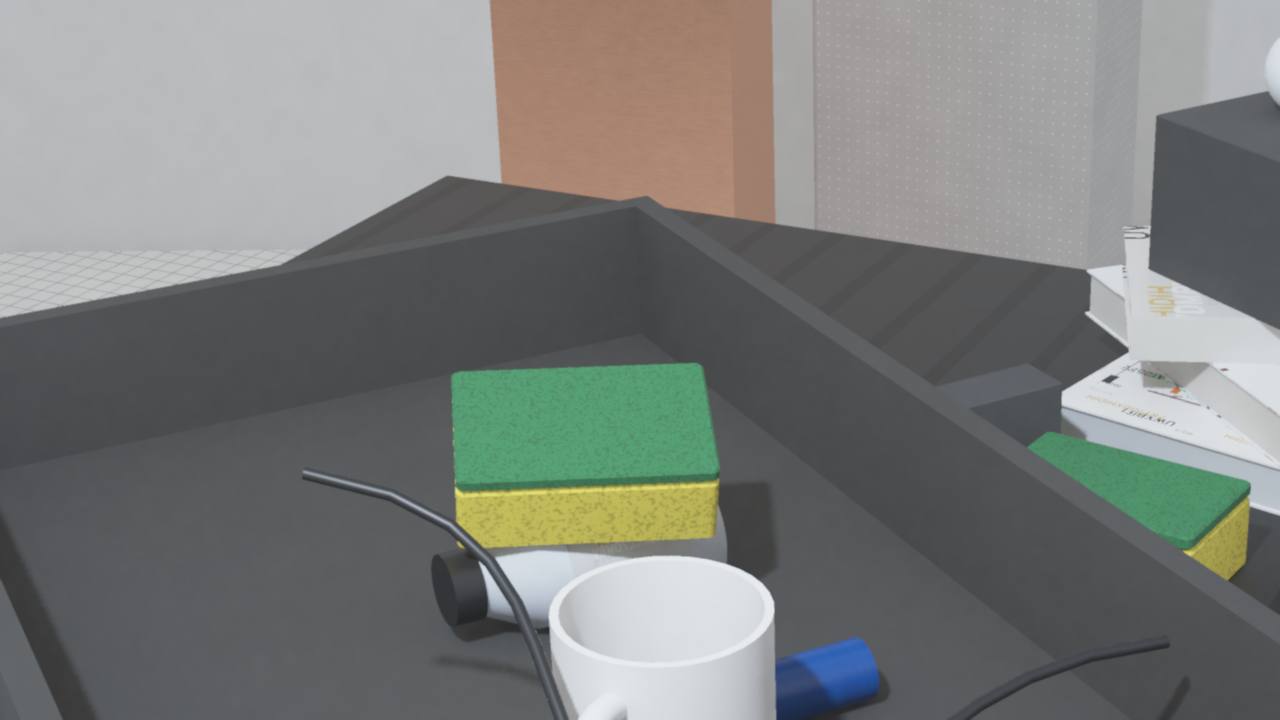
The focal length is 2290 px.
Input: Estimate the camera's range to the surface at (909, 409).
Output: Roughly 96.9 centimeters from the viewpoint.
Input: Calculate the distance from the sponge at (584, 455) to the cylinder at (824, 679).
Output: Looks like 12.8 centimeters.
Input: Which one is closer up, the sponge at (584, 455) or the surface at (626, 315)?
Output: That would be the sponge at (584, 455).
Input: Where along the depth axis is the cylinder at (824, 679), counting from the camera?
Output: That's 85.8 centimeters.
Input: I want to know how far the surface at (1095, 298) is from the camera.
Output: Somewhere near 116.3 centimeters.
Input: What is the depth value of the surface at (1265, 326)?
Output: I'd estimate 104.0 centimeters.
